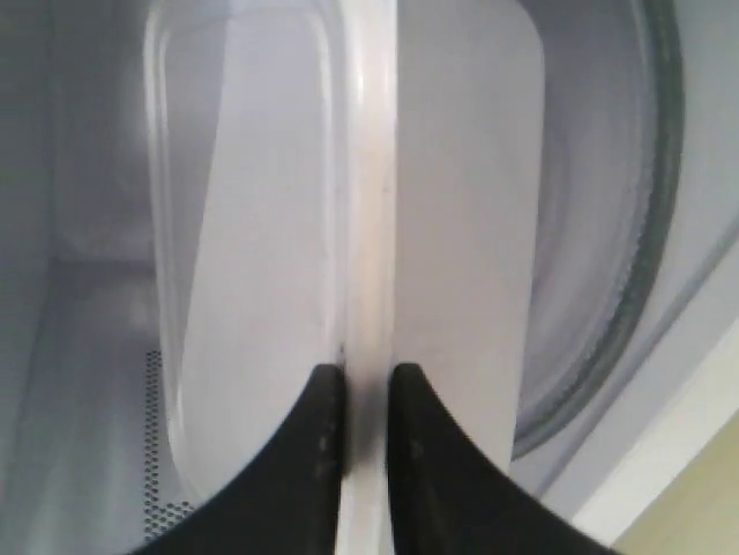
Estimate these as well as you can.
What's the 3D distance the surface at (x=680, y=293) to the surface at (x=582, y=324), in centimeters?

They're about 3.6 centimeters apart.

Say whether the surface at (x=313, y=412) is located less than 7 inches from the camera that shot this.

Yes

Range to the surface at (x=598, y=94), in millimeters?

It's about 179 millimeters away.

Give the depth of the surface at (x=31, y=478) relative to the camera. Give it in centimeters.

The surface at (x=31, y=478) sits about 27.7 centimeters away.

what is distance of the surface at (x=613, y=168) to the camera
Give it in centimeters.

Roughly 17.9 centimeters.

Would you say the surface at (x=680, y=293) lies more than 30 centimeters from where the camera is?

No

